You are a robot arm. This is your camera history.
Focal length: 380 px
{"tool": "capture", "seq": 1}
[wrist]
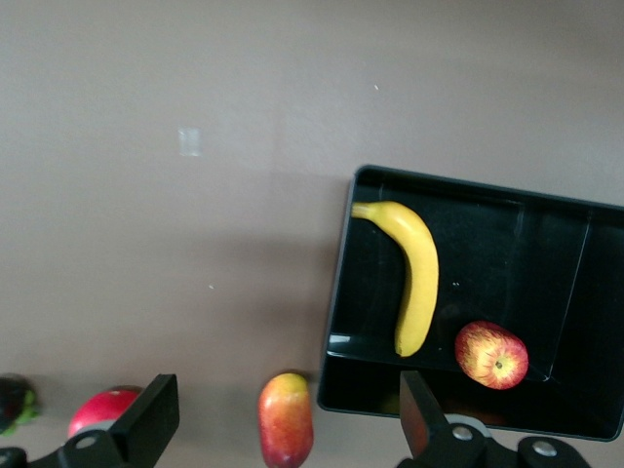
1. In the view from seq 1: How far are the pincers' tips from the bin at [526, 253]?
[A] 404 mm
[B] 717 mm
A
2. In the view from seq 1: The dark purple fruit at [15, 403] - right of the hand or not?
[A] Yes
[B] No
B
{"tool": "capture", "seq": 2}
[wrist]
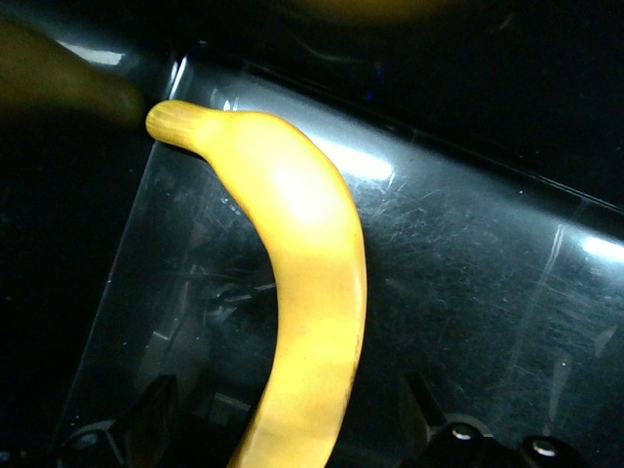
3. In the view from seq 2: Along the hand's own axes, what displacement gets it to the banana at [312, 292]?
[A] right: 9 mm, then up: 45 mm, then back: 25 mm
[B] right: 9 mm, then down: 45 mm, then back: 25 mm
A
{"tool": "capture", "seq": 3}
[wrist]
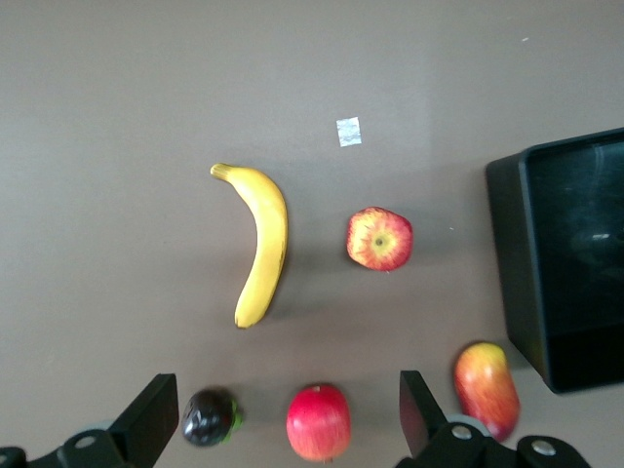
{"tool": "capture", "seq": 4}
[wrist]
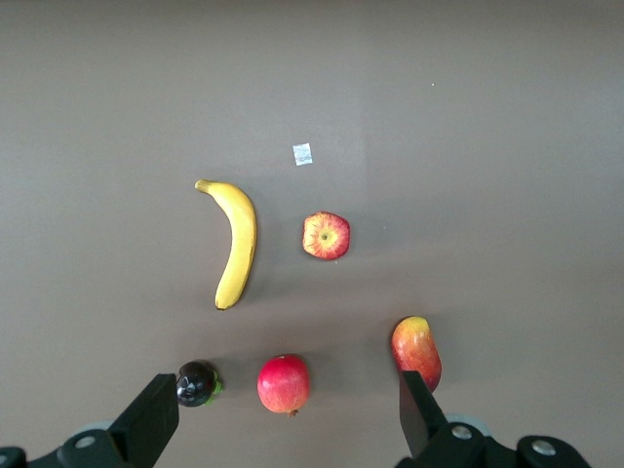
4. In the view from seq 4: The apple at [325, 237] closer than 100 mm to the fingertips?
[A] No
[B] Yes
A
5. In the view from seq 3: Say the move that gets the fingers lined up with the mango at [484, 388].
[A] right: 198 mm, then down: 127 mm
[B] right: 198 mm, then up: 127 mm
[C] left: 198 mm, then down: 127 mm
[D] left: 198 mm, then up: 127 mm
A
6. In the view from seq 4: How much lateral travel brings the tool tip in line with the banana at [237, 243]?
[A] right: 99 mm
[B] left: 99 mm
B
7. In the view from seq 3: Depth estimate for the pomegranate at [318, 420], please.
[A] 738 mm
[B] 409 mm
B
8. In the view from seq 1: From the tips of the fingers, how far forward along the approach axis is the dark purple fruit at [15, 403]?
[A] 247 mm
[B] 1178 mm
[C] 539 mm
A
